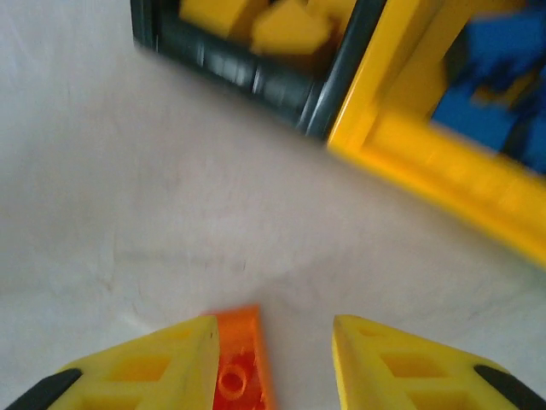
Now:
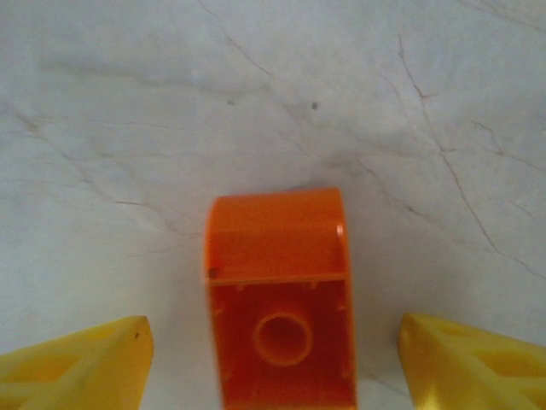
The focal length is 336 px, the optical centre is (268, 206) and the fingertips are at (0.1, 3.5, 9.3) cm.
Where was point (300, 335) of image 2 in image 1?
[238, 380]
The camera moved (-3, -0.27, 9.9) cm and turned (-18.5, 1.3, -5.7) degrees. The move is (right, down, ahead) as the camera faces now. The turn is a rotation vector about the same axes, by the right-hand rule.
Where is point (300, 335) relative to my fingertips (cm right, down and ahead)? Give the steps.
Match in image 1: (238, 380)
Lens distortion: small
Corrected for the turn = (238, 380) rotated by (18.5, -1.3, 5.7) degrees = (223, 255)
Disparity in y = 255 − 335 = -80 px
Pixels from centre = 255 − 206 = 49 px
Depth = (focal length × move down − pixels from centre × move ahead) / disparity = (336 × (-0.27) − 49 × 9.9) / (-80) = (-90.72 − 485.1) / (-80) = -575.82 / (-80) = 7.2 cm
Right of the camera = (x − centre x) × depth / focal length = (300 − 268) × 7.2 / 336 = 0.7 cm
Down from the camera = (y − centre y) × depth / focal length = (335 − 206) × 7.2 / 336 = 2.8 cm
Offset = (right, down, depth) − fingertips = (0.7, 2.8, 7.2) − (0.1, 3.5, 9.3) = (0.6, -0.7, -2.1) cm
Between the fingers? maybe
